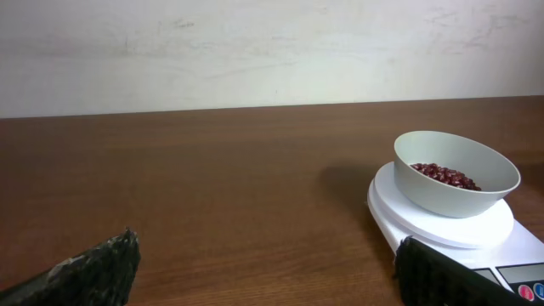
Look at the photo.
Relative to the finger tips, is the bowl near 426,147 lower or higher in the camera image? Higher
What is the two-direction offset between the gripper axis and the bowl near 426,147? 19.7 centimeters to the right; 7.6 centimeters down
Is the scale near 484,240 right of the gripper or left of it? Right
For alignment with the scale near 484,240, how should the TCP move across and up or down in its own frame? 20.8 centimeters to the right; 12.2 centimeters down
